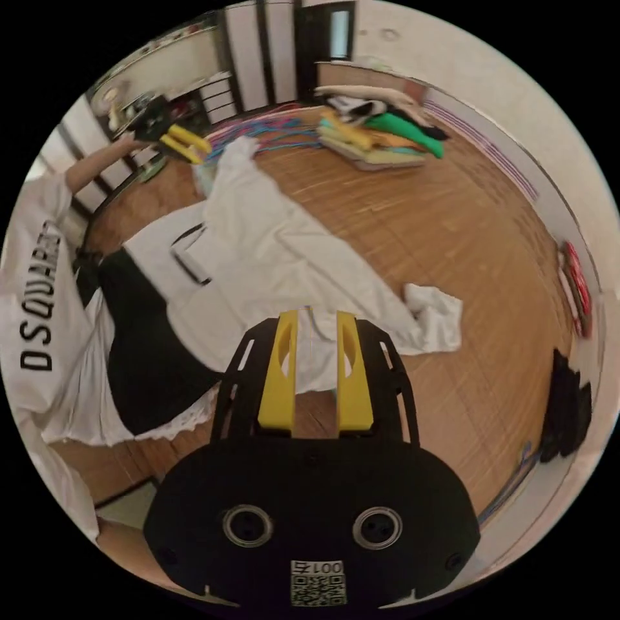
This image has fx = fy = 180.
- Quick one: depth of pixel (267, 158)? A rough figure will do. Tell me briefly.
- I'd say 472 mm.
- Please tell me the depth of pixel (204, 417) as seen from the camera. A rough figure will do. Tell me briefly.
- Roughly 383 mm from the viewpoint.
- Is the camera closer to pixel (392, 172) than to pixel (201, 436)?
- no
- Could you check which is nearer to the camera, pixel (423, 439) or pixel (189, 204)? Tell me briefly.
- Pixel (423, 439).
